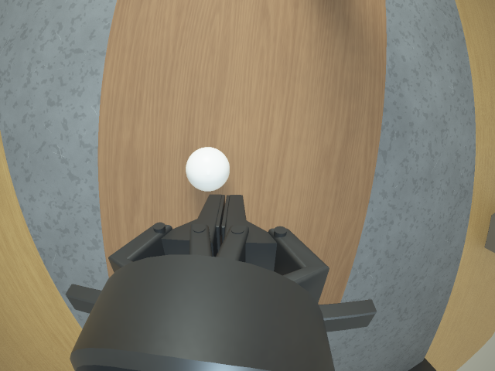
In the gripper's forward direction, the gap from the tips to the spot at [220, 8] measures 181 millimetres.
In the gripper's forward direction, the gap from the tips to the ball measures 101 millimetres.
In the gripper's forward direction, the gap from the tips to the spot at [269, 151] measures 156 millimetres.
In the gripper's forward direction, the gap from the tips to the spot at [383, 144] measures 189 millimetres.
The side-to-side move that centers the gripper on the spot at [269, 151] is 32 millimetres to the right.
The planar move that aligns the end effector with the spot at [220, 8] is 21 millimetres to the left and 137 millimetres up.
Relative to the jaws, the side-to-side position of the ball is 26 millimetres to the left.
